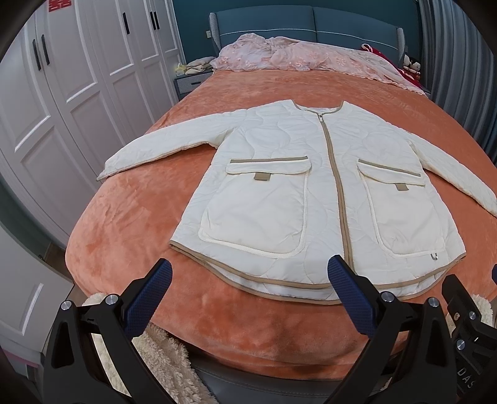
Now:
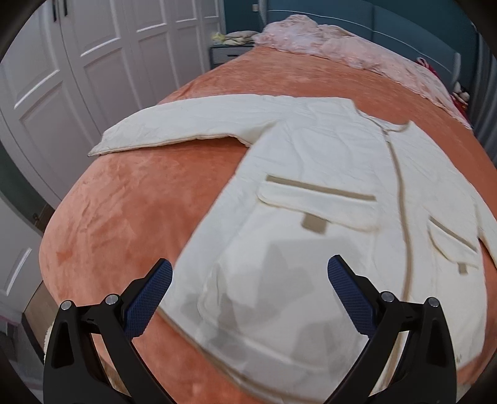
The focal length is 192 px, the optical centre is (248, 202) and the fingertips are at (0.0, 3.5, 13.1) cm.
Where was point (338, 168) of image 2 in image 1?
[278, 146]
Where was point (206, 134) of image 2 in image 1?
[187, 145]
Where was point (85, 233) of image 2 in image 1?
[111, 224]
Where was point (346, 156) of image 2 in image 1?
[284, 138]
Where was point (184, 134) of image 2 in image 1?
[172, 148]
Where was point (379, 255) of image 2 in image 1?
[311, 186]
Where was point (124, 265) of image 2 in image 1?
[145, 231]
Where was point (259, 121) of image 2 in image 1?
[221, 130]
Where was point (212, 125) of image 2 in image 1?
[190, 139]
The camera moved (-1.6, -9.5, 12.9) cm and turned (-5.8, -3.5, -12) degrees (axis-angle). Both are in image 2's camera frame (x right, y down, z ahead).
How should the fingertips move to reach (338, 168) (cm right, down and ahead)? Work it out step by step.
Match in image 1: (278, 146)
Lens distortion: small
With the camera's turn undone = (278, 146) rotated by (5.8, 3.5, 12) degrees = (305, 133)
Shift in y = 133 - 168 = -35 px
Pixels from centre = 133 - 202 = -69 px
Depth = (focal length * move down - pixels from centre * move ahead) / shift = (192 * (-9.5) - (-69) * 12.9) / (-35) = (-1824 - (-890.1)) / (-35) = -933.9 / (-35) = 26.7 cm
Right of the camera: about 13.8 cm
Down from the camera: about -5.1 cm
Offset = (right, down, depth) - fingertips = (13.8, -5.1, 26.7) - (0.0, 3.5, 13.1) = (13.8, -8.6, 13.6) cm
Between the fingers? no
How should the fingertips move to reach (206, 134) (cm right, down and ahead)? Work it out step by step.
Match in image 1: (187, 145)
Lens distortion: too large to triangulate
Depth: about 29.5 cm
Right of the camera: about -6.9 cm
Down from the camera: about -11.1 cm
Offset = (right, down, depth) - fingertips = (-6.9, -11.1, 29.5) - (0.0, 3.5, 13.1) = (-6.9, -14.6, 16.4) cm
Between the fingers? no
